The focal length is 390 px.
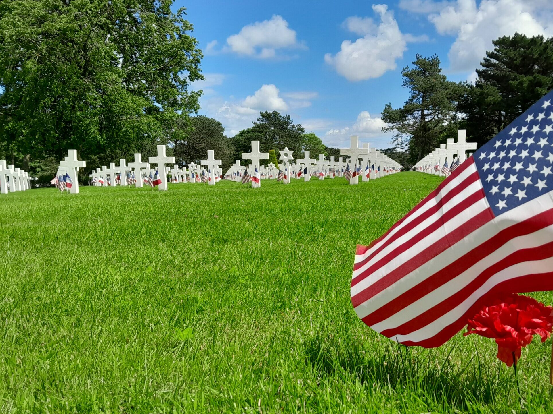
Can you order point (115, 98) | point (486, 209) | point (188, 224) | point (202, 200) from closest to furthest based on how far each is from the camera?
point (486, 209) < point (188, 224) < point (202, 200) < point (115, 98)

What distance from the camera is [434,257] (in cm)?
182

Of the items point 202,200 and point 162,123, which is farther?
point 162,123

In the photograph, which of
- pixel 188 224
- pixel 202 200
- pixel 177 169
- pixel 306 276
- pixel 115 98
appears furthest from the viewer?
pixel 177 169

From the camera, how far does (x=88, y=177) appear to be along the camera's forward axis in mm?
47206

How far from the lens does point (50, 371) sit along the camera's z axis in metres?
2.32

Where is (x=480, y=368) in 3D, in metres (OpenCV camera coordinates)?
(1.04, 0.83, 1.92)

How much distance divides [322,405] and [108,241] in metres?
4.87

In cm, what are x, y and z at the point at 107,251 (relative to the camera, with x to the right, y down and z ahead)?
(-215, 58, 521)

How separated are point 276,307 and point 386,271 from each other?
1.33m

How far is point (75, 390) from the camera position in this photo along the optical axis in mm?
2101

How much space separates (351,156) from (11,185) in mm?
23647

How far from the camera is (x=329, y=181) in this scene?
2538 centimetres

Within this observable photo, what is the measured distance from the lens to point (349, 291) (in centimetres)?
351

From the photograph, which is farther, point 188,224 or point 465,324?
point 188,224

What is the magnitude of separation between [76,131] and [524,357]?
34317 millimetres

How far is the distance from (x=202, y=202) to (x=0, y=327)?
7359 mm

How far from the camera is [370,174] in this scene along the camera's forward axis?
2988 centimetres

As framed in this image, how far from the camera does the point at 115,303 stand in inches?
131

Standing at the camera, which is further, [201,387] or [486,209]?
[201,387]

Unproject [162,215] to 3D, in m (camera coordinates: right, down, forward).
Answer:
(-2.26, 0.17, 8.05)

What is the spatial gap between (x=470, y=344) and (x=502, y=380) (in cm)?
55

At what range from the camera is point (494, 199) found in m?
1.67
